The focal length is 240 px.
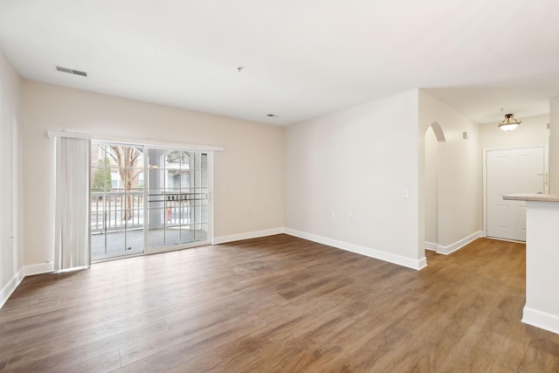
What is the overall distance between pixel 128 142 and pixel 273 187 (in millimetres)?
3294

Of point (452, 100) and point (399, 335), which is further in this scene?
point (452, 100)

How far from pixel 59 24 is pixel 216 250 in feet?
12.5

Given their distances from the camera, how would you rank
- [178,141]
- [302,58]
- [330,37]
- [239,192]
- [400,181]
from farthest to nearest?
[239,192]
[178,141]
[400,181]
[302,58]
[330,37]

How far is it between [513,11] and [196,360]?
3.73 meters

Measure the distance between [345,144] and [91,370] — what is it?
462 cm

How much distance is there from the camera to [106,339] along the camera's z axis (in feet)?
6.69

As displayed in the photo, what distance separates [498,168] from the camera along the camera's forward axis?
5605 millimetres

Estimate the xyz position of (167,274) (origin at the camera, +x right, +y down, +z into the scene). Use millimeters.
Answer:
(-1622, 1274, 3484)

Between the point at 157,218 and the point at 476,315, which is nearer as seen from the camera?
the point at 476,315

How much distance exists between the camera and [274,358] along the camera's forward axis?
1.83m

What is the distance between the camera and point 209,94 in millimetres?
4012

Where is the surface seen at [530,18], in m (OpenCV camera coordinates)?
(2.15, -1.44, 2.07)

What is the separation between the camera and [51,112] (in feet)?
11.8

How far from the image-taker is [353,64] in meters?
2.94

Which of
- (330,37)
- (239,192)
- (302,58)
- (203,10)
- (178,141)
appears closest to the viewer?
(203,10)

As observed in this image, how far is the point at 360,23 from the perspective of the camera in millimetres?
2174

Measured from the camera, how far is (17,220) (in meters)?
3.20

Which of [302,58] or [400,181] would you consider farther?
[400,181]

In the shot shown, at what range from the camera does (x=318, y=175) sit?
5441 millimetres

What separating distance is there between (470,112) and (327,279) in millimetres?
4504

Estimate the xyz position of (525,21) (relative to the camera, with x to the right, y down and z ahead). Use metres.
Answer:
(2.14, -1.44, 2.10)

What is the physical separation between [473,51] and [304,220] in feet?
13.8
